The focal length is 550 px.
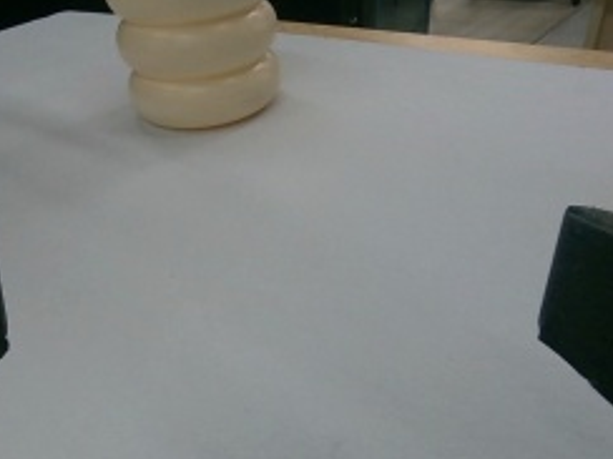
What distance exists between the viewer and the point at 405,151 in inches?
11.98

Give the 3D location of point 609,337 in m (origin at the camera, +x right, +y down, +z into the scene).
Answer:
(0.044, 0.016, 0.085)

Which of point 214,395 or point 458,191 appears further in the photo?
point 458,191

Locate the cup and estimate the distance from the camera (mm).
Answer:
(197, 38), 309 mm

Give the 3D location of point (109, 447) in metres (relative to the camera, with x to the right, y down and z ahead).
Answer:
(-0.059, 0.066, 0.157)

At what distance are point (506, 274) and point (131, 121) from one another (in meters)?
0.258

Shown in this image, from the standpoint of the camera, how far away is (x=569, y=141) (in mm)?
301

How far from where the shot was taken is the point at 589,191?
261 mm

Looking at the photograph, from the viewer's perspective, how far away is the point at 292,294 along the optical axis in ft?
0.694

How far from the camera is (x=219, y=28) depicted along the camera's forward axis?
312 mm

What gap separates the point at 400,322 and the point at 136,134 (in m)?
0.227

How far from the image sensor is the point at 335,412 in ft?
0.546

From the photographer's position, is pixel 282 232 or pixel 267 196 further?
pixel 267 196

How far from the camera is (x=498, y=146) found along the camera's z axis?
301 millimetres

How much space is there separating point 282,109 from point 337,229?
0.146 meters

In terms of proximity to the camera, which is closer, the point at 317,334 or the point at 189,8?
the point at 317,334

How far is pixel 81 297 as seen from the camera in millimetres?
214
